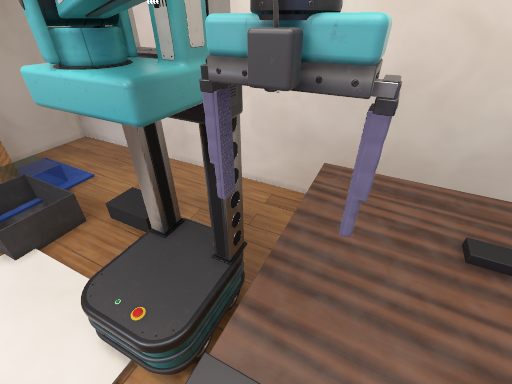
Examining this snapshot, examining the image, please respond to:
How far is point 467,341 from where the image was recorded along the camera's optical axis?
1.165ft

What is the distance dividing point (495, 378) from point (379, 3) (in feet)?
4.86

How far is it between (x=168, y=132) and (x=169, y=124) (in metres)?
0.08

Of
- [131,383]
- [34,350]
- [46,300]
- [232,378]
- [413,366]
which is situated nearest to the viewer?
[232,378]

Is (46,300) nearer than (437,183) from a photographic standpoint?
Yes

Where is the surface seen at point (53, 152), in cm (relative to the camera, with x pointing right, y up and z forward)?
(-198.8, 38.8, 255.4)

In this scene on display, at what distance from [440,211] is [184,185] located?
1.77 metres

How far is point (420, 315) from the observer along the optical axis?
15.20 inches

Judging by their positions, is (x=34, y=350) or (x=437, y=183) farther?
(x=437, y=183)

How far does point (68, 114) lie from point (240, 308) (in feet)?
10.32

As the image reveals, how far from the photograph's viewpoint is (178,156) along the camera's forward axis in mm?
2397

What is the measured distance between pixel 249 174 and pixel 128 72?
64.16 inches

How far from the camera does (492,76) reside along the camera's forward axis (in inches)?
46.78

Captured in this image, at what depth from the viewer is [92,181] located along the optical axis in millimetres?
2106

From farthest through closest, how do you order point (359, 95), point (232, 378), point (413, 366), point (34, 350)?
point (34, 350)
point (413, 366)
point (232, 378)
point (359, 95)

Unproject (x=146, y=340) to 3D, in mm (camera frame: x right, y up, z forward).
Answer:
(-341, -463, 811)

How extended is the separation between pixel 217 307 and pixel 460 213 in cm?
83.3

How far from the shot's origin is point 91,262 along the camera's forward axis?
4.631 feet

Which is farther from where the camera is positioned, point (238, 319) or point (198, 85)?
point (198, 85)

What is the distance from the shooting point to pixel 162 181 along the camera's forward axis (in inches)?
42.88

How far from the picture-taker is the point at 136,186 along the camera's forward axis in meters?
2.05

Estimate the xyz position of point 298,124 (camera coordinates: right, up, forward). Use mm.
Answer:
(281, 447, 1721)

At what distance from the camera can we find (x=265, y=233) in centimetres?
160.5
